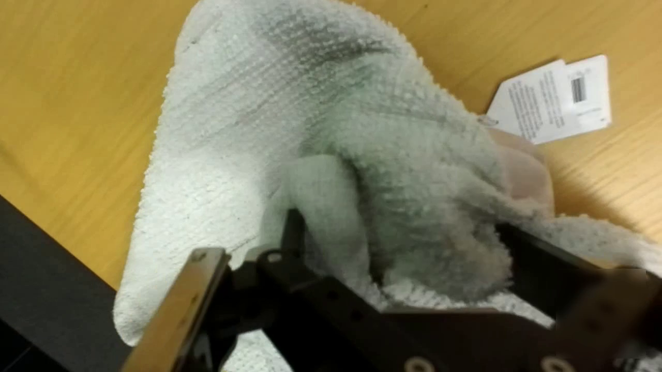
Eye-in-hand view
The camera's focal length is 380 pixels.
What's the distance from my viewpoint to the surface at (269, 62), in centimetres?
I'd estimate 16.3 centimetres.
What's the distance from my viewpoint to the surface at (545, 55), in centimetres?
Somewhere near 16.7 centimetres.
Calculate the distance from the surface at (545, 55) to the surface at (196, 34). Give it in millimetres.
Around 155 millimetres.
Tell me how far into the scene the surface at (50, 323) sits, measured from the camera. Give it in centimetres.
That's 134.6 centimetres.
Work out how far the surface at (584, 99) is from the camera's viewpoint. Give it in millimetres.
Looks like 170 millimetres.
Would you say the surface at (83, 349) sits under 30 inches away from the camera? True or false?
false
